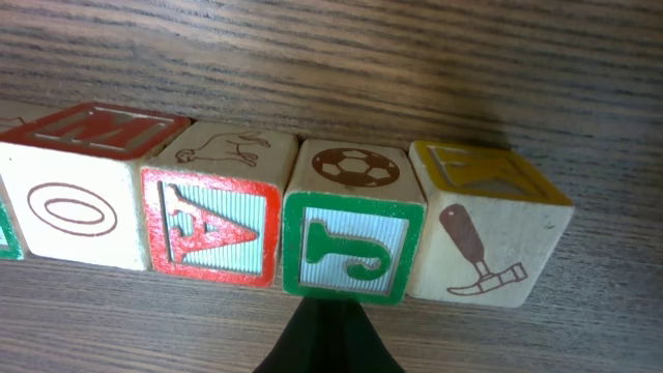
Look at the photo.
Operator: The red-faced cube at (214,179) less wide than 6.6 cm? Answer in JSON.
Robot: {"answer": true}
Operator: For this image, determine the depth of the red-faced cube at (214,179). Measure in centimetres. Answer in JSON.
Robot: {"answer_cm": 6.8}
